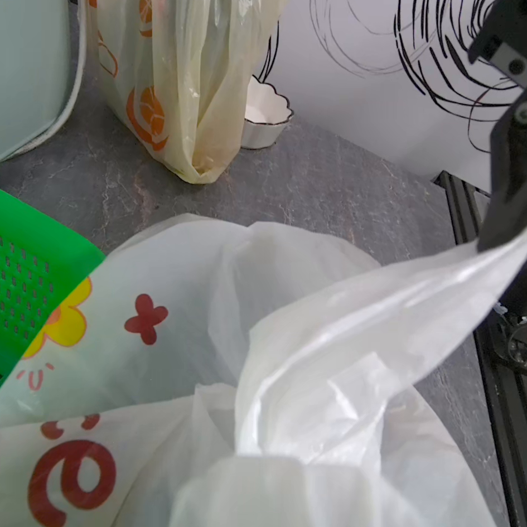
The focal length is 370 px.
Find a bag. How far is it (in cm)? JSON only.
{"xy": [185, 2], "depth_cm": 32.0}
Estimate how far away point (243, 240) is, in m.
0.17
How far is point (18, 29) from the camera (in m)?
0.30
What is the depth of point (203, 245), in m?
0.17
